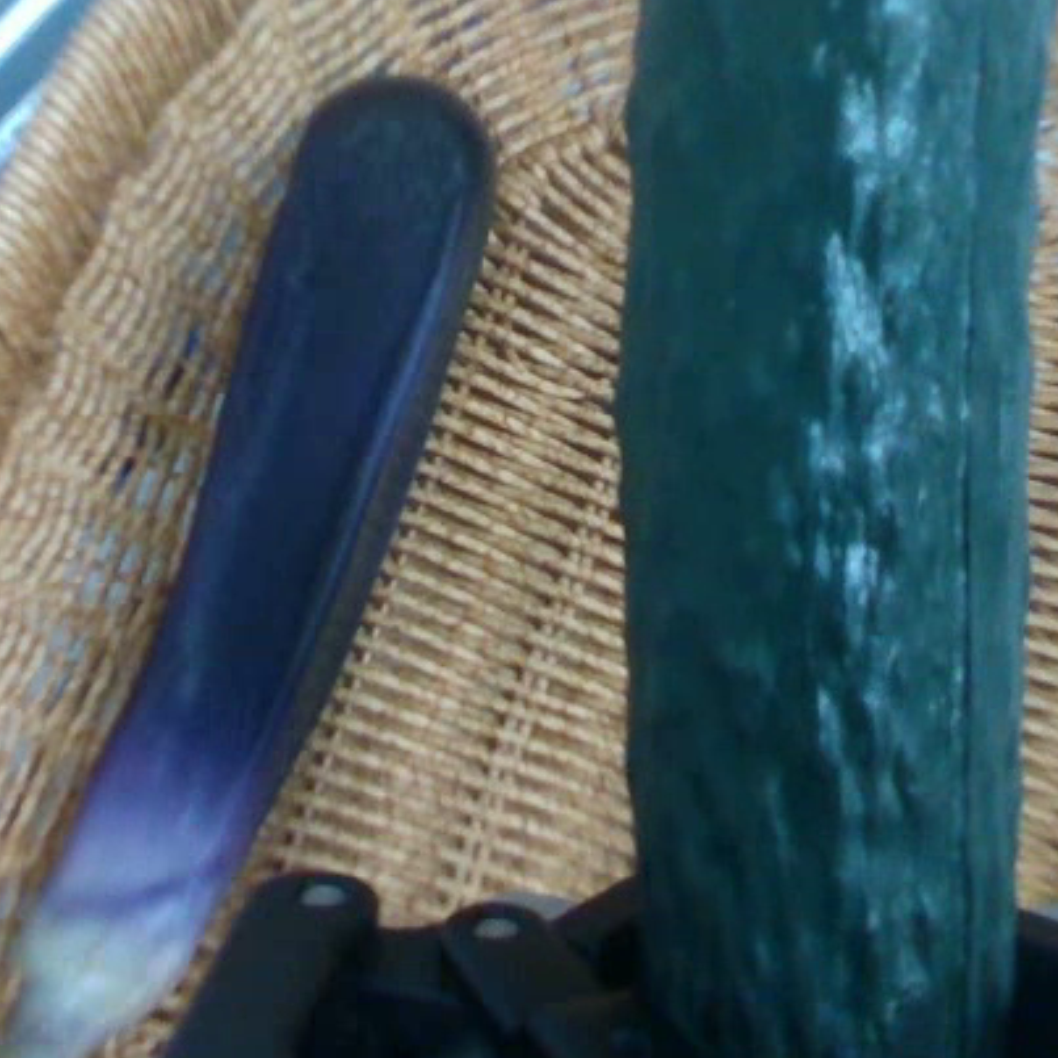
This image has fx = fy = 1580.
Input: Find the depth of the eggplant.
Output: The eggplant sits about 27.9 centimeters away.
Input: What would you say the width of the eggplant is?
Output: Just about 3.3 centimeters.
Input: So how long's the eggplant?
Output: About 17.9 centimeters, I think.
